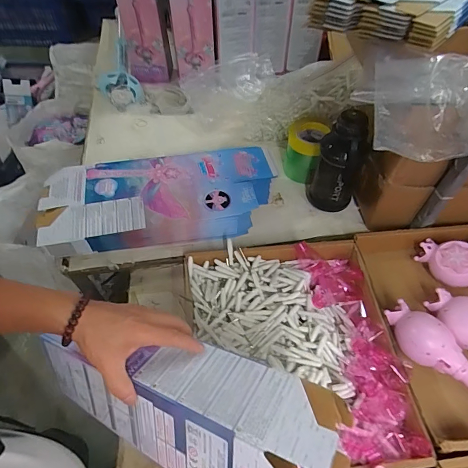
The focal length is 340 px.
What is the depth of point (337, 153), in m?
0.682
